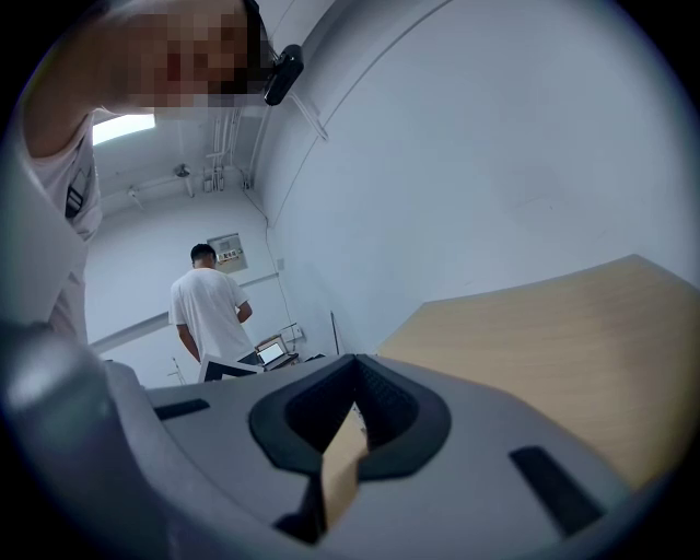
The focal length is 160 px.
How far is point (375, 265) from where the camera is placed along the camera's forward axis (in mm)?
1036

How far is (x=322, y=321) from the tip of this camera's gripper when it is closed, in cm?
185.8

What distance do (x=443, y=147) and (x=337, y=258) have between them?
3.284 feet

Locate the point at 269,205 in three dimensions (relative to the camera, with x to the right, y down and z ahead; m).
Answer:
(-1.144, -1.002, 2.026)

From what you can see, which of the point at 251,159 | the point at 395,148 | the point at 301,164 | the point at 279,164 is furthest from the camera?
the point at 251,159

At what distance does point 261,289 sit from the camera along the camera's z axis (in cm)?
215.8

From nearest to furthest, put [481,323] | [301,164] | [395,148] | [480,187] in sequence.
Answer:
[481,323] < [480,187] < [395,148] < [301,164]

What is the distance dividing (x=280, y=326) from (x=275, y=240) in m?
1.250

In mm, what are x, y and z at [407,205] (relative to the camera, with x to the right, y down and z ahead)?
(269, -359, 755)

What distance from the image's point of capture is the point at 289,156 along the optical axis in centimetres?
135.2

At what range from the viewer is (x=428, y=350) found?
0.457 m

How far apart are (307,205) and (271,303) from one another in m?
1.514

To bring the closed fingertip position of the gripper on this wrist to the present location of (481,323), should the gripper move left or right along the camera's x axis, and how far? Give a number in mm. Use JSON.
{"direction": "right", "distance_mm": 419}

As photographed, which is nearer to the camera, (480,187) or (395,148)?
(480,187)

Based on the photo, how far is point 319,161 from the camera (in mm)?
1086

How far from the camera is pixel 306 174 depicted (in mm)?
1243

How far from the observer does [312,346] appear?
251.0 cm

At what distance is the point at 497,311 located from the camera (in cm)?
44.6

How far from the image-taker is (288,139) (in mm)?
1277

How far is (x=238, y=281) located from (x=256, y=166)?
163.7cm

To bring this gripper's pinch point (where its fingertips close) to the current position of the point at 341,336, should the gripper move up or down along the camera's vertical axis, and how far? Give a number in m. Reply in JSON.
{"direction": "down", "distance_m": 0.558}

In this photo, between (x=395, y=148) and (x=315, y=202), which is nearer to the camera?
(x=395, y=148)

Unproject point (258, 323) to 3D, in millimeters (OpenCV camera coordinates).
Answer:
(-1307, 631, 2072)

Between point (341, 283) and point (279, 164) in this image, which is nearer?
point (341, 283)

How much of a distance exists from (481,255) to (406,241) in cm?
36.8

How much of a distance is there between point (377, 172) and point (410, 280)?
0.621 m

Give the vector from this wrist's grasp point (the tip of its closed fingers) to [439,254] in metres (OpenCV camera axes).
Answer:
(0.411, -0.163, 0.613)
